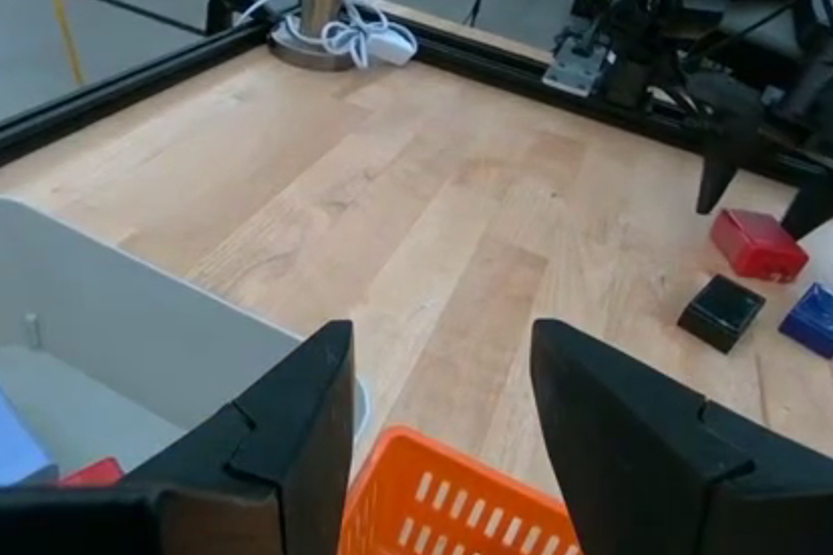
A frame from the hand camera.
<question>Should the gripper head right in the camera's view if it wants to get sideways closer to the red block located at 765,254?</question>
<answer>Yes</answer>
<question>Suppose the red block located at 765,254 gets flicked horizontally so it crosses the whole picture before leaving. Does it go left or right?</question>
<answer>Left</answer>
